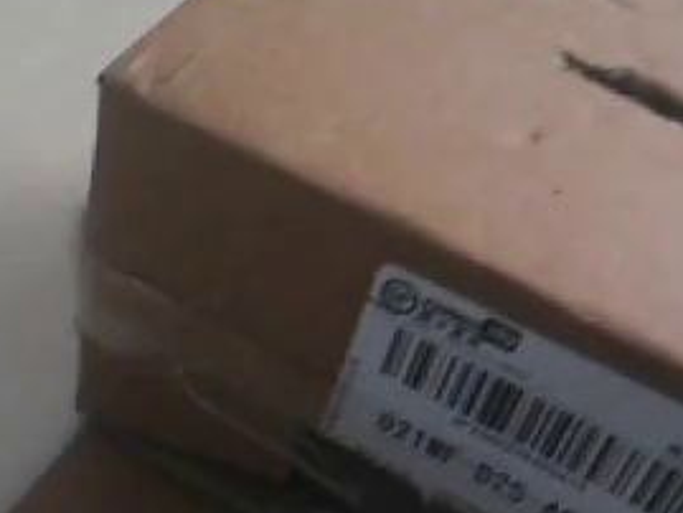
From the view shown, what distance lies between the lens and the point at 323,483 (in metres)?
0.256

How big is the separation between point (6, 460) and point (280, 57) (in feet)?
0.385

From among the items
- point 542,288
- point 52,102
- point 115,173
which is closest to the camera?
point 542,288

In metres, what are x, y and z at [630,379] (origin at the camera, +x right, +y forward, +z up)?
(0.048, 0.208, -0.020)

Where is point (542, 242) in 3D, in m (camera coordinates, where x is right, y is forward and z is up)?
(0.034, 0.216, 0.002)

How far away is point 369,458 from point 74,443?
0.082 m

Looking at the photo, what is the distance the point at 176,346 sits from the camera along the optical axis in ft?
0.826

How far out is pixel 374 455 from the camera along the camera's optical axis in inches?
9.50

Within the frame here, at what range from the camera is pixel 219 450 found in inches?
10.64

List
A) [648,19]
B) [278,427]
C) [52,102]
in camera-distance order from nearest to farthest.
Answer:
[278,427] → [648,19] → [52,102]

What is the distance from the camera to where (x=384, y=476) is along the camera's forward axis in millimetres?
243

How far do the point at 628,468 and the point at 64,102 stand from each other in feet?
0.727

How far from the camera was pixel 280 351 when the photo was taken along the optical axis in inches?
9.31

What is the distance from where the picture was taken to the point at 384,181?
8.57 inches

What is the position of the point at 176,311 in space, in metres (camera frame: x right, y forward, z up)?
(-0.032, 0.243, -0.011)

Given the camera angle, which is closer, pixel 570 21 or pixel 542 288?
pixel 542 288

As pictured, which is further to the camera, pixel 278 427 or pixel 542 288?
pixel 278 427

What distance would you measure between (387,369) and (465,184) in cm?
3.7

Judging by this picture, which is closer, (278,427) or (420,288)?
(420,288)

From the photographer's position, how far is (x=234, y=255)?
0.748 feet

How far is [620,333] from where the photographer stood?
0.206 meters

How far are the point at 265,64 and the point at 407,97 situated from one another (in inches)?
1.08

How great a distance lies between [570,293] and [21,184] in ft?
0.621
